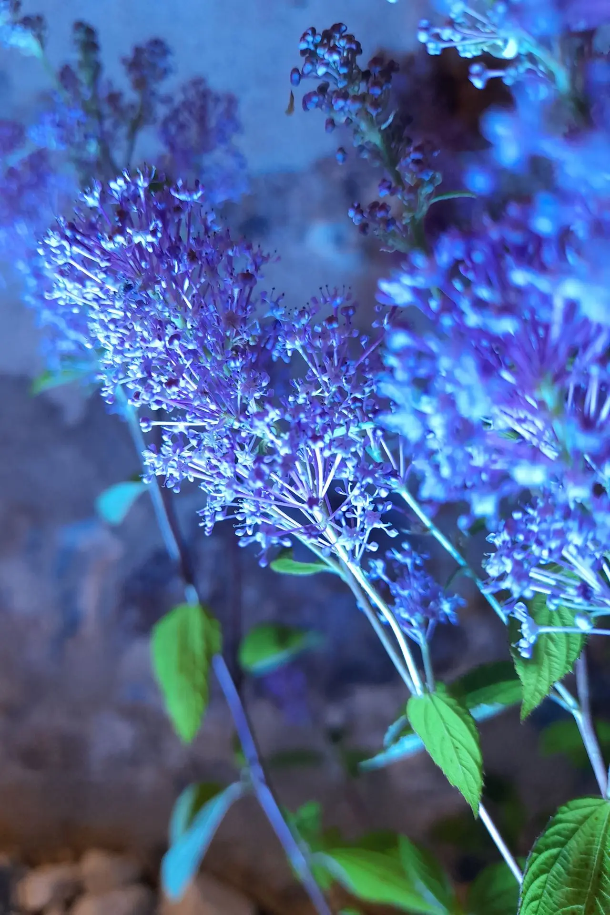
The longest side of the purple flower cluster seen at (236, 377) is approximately 13 cm.
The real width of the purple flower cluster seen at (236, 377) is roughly 6 cm.
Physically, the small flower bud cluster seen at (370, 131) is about 5 cm in length.
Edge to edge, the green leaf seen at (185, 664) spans 2 cm.
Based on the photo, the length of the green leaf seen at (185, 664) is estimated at 5 cm.
